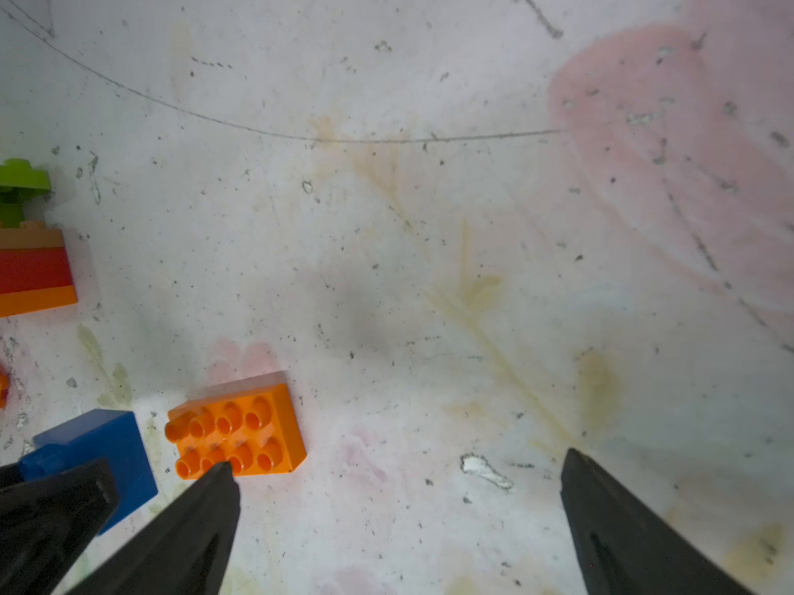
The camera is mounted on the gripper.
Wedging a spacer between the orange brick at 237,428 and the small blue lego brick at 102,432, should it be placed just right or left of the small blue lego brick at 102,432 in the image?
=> right
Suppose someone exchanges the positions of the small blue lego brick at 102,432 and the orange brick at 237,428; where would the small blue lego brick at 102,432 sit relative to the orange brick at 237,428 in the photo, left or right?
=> right
